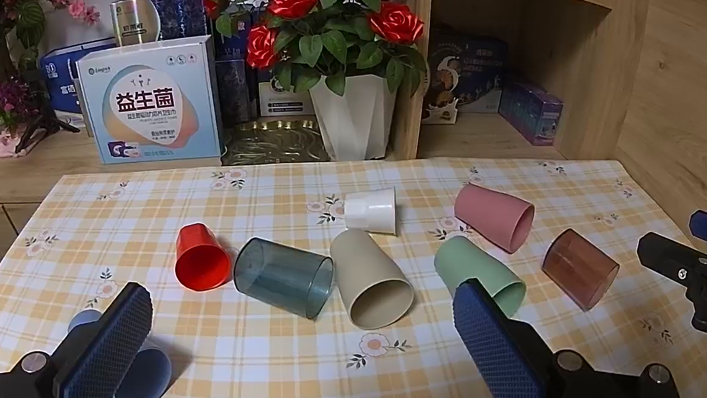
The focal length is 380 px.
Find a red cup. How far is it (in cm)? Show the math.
Location: (203, 266)
Edge pixels: (203, 224), (203, 291)
Size in pixels = 291 - 224 = 67 px
Physical size ≈ 8.2 cm
Distance = focal length * physical size / size in pixels = 380 * 8.2 / 67 = 46.5 cm
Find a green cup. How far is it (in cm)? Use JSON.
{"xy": [459, 261], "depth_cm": 38.0}
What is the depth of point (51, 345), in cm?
33.5
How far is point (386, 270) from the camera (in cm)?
35.8
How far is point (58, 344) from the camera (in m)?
0.339
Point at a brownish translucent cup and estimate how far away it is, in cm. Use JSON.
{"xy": [574, 264], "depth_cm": 35.6}
